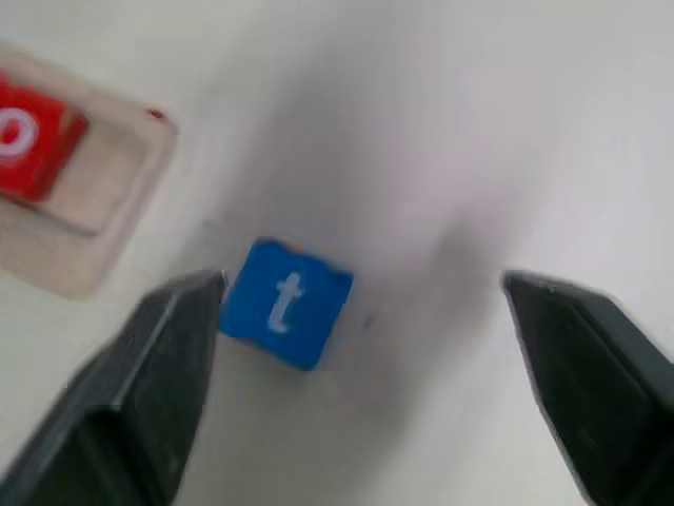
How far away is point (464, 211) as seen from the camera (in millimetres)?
136

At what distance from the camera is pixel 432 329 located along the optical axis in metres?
0.13

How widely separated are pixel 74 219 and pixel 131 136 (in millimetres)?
32

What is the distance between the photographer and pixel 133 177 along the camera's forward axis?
5.23 inches

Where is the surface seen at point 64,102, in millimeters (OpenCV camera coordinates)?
(-87, -49, 134)

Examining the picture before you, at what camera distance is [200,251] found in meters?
0.13

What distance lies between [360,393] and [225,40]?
0.413ft

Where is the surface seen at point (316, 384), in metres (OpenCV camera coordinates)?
(-0.005, 0.039, 0.123)

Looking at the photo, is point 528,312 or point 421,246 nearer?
point 528,312

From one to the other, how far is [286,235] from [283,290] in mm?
19

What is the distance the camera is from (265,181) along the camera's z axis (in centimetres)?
13.6

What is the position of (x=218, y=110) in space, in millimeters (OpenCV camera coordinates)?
(-38, -48, 140)

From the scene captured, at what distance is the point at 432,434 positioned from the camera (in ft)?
0.40

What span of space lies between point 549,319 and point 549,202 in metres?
0.07

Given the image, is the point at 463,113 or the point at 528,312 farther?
the point at 463,113

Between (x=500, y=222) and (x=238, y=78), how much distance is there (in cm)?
10.1

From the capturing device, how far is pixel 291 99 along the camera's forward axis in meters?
0.14

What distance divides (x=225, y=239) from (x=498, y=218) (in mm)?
89

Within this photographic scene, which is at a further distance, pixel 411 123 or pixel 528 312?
pixel 411 123

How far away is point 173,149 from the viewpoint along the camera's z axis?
0.446ft

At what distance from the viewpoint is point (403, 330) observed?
127mm
